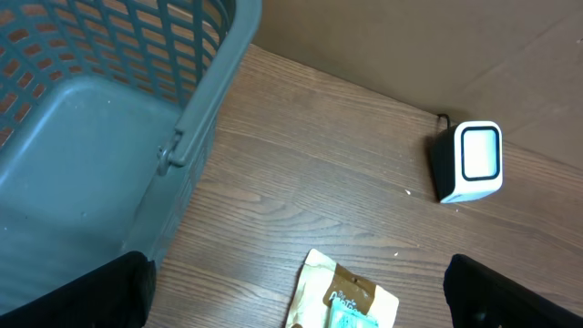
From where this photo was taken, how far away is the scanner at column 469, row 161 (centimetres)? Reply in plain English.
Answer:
The scanner at column 469, row 161 is at a depth of 45.8cm.
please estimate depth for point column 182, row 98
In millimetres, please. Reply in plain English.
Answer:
Point column 182, row 98 appears at a camera distance of 400mm.
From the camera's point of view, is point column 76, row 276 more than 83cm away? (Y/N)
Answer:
N
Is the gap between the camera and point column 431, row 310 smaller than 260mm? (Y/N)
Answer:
N
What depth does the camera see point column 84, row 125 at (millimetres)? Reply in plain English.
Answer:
The camera sees point column 84, row 125 at a depth of 411mm.
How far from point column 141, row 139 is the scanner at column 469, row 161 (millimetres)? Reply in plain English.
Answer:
The straight-line distance between the scanner at column 469, row 161 and point column 141, row 139 is 494mm.
